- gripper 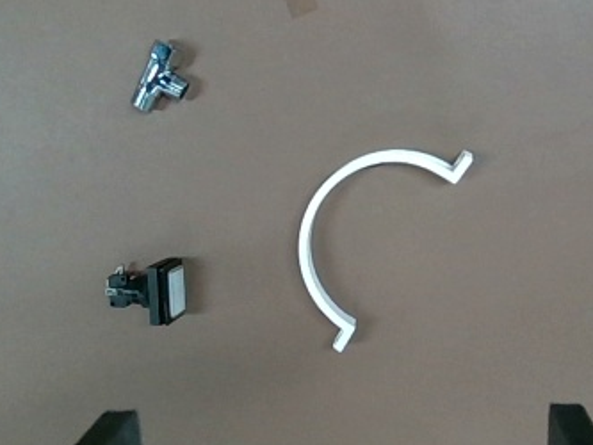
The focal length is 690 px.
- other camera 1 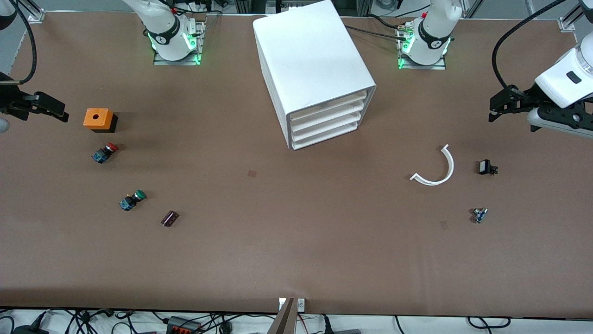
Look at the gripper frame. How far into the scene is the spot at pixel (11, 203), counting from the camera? 24.7 in
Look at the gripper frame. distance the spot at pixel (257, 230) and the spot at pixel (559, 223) 10.2 in
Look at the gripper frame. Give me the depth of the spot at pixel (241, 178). 23.4 in
